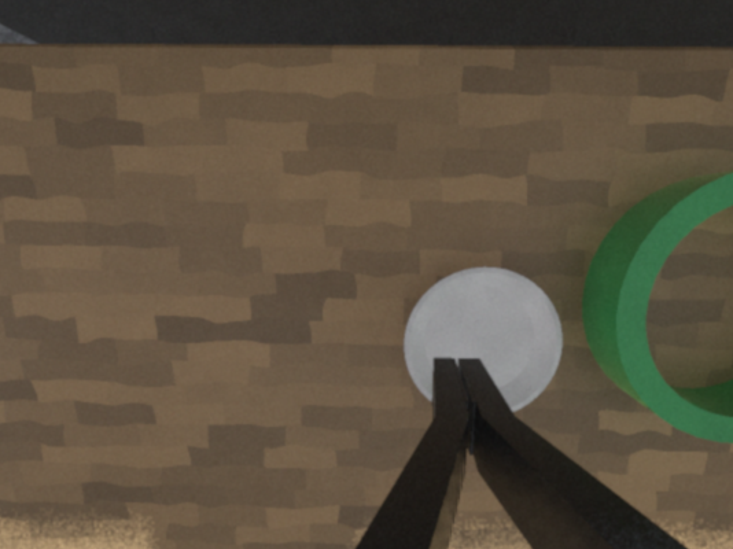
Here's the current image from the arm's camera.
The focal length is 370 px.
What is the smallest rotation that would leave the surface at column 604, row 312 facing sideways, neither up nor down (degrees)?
0
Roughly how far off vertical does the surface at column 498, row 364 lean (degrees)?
90
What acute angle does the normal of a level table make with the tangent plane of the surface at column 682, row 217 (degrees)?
90
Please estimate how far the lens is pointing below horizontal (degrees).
81
